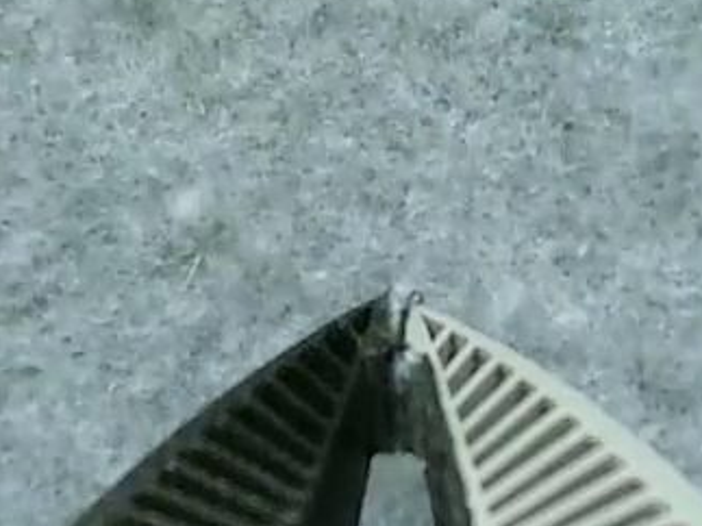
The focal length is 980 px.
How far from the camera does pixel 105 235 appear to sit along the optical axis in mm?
152

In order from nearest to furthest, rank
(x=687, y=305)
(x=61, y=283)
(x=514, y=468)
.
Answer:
(x=514, y=468), (x=687, y=305), (x=61, y=283)

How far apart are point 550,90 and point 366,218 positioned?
0.106 feet

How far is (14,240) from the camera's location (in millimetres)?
155

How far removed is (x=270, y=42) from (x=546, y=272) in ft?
0.174

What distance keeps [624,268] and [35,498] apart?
0.092 m

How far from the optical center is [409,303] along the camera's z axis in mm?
135

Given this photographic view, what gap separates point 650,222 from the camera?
0.133 metres

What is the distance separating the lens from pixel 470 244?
13.9 cm

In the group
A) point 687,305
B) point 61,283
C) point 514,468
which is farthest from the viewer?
point 61,283

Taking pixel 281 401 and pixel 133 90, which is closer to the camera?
pixel 281 401

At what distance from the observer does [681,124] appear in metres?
0.132

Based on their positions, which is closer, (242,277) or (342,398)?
(342,398)

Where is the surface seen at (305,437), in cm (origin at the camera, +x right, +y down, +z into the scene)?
(-0.5, 1.9, 10.8)

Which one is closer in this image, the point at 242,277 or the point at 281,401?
the point at 281,401

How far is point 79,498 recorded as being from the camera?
0.152 meters

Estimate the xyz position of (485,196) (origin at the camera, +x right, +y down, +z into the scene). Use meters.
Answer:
(0.019, -0.009, 0.138)

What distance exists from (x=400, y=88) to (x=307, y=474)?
0.062 meters

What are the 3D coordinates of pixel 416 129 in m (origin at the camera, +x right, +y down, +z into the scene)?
(0.009, -0.019, 0.140)

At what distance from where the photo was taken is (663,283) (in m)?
0.132

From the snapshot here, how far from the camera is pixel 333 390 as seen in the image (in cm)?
11.7

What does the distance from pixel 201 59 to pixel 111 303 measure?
0.127 ft

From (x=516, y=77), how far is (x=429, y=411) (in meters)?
0.050
